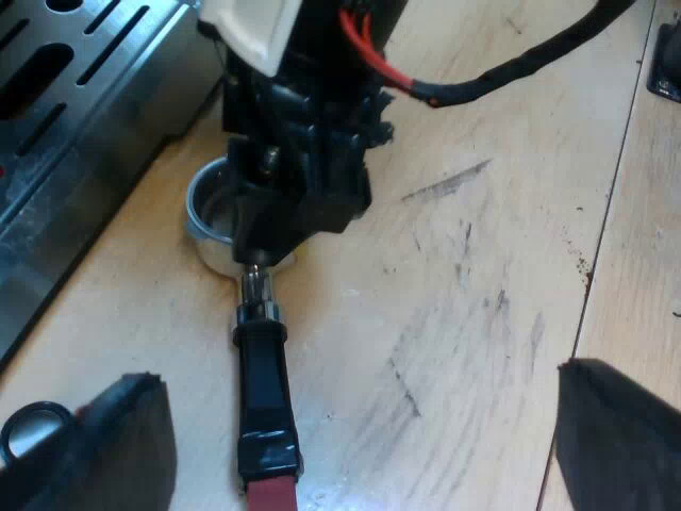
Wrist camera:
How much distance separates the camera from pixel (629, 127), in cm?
Close to 43.6 cm.
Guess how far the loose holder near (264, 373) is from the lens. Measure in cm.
About 28.8 cm from the camera.
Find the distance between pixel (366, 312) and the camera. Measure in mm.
338 mm, roughly.
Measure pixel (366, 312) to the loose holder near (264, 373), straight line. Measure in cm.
Straight line: 7.3 cm.
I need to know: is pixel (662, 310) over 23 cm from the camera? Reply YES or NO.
YES
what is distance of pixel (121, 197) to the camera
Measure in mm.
Around 337 mm.
